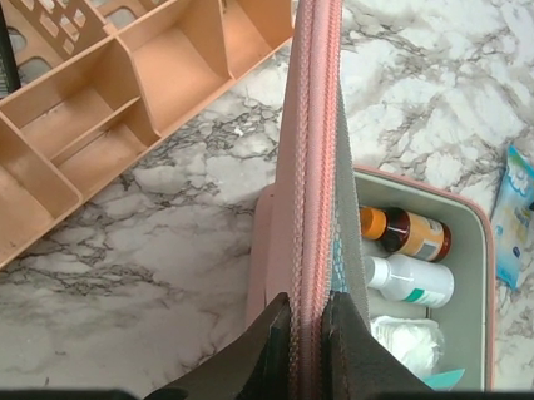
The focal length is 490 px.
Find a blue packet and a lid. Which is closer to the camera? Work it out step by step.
Blue packet: pixel (523, 182), depth: about 67.9 cm
Lid: pixel (372, 217), depth: about 45.8 cm
Compare the depths: 45.8 < 67.9
Answer: lid
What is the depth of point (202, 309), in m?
0.392
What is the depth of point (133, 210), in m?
0.368
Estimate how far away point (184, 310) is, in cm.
38.3
